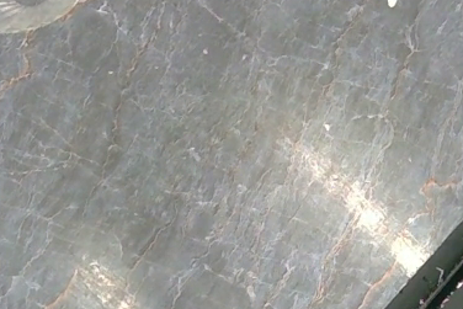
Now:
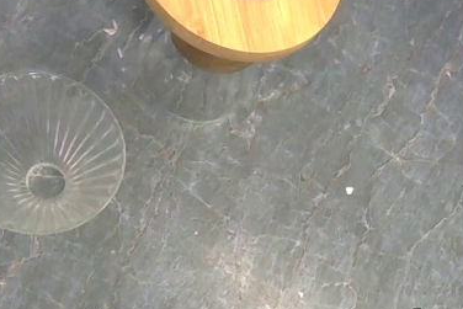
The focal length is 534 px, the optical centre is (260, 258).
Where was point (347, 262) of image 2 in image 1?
[384, 91]
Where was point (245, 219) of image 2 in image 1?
[263, 36]
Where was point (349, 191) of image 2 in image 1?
[391, 3]
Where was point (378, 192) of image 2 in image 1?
[428, 5]
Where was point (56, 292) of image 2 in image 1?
[49, 117]
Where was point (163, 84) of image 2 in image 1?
out of view
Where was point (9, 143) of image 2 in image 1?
out of view
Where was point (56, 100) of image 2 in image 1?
out of view
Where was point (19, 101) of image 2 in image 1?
out of view
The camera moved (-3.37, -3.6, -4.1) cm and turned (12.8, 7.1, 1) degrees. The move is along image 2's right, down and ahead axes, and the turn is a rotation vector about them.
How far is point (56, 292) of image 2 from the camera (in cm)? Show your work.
Same point in image 1: (49, 117)
Lens distortion: small
With the camera's turn undone = (49, 117) rotated by (-12.8, -7.1, -1) degrees = (-25, 239)
Disparity in x = -25 - 56 = -81 px
Pixels from centre = -25 - 260 = -285 px
Depth = (focal length * move right - pixels from centre * move ahead) / disparity = (534 * (-3.37) - (-285) * (-4.1)) / (-81) = (-1799.58 - 1168.5) / (-81) = -2968.08 / (-81) = 36.6 cm
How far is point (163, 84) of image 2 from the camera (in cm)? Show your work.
Same point in image 1: out of view, so can't triangulate
Estimated depth: about 40.9 cm
